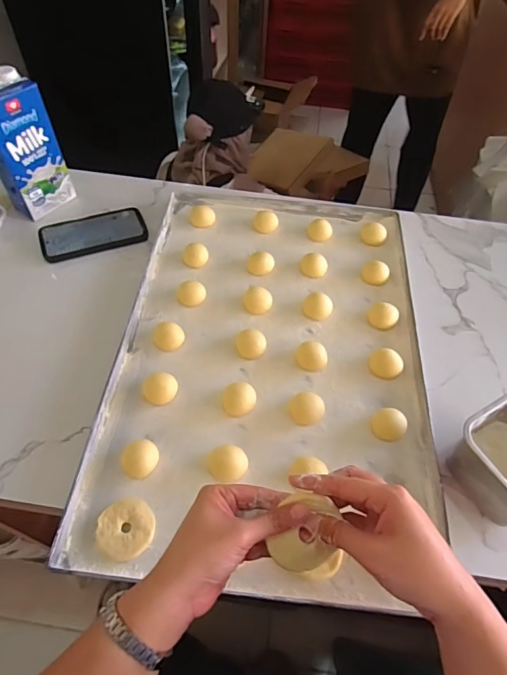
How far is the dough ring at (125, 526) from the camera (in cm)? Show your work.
Edges: (125, 498), (125, 562)
Actual span across the line of sight: about 6.9 cm
Span in pixels = 562 - 498 = 64 px
Focal length: about 430 px
Distance from the camera = focal length * actual span / span in pixels = 430 * 6.9 / 64 = 46.4 cm
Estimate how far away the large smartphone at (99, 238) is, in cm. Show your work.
Edges: (40, 247), (145, 222)
Actual span across the line of sight: about 18.4 cm
Span in pixels = sqrt((145 - 40)^2 + (247 - 222)^2) = 108 px
Distance from the camera = focal length * actual span / span in pixels = 430 * 18.4 / 108 = 73.3 cm
